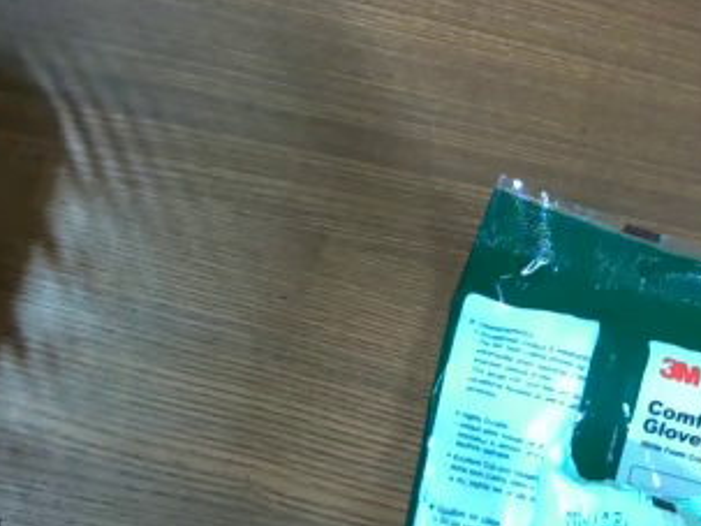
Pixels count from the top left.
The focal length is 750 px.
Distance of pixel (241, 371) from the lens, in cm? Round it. Approximately 28cm.
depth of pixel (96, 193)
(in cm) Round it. Maybe 30cm.
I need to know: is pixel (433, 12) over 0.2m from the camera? yes
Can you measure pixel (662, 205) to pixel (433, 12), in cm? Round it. About 13cm.
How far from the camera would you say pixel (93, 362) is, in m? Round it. About 0.28m from the camera.
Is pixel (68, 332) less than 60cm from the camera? yes
